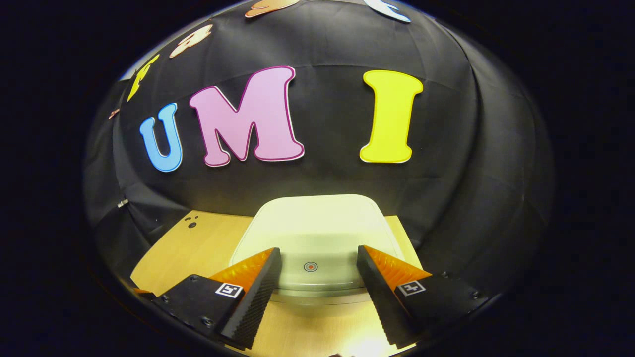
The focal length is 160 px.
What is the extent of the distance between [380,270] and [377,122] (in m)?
0.382

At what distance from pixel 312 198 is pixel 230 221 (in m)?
0.596

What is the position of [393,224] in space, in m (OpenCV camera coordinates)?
(0.315, 0.194, 0.590)

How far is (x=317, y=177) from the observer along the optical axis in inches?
18.99

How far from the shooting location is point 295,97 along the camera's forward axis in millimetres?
338

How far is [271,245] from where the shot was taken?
7.27 inches

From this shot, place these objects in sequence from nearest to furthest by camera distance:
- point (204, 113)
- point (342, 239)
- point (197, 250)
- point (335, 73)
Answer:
1. point (342, 239)
2. point (335, 73)
3. point (204, 113)
4. point (197, 250)

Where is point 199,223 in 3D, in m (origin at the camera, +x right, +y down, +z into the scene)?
(-0.634, 0.240, 0.653)

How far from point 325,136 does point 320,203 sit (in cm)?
22.0

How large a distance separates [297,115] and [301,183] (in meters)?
0.235

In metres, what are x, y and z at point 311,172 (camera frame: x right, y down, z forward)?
(-0.019, -0.038, 0.474)

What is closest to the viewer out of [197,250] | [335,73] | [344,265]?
[344,265]

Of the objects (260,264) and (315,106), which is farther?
(315,106)

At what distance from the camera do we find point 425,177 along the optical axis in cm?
45.3

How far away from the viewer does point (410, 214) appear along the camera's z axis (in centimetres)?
58.2

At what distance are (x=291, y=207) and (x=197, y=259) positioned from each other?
21.44 inches

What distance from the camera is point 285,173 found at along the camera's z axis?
0.480 meters

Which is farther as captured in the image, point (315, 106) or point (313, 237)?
point (315, 106)

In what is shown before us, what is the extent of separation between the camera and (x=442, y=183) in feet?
1.495

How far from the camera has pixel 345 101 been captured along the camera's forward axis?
338 mm

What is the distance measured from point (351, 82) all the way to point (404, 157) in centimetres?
28.3

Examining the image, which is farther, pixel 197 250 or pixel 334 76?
pixel 197 250

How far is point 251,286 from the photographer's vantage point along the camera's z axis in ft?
0.242
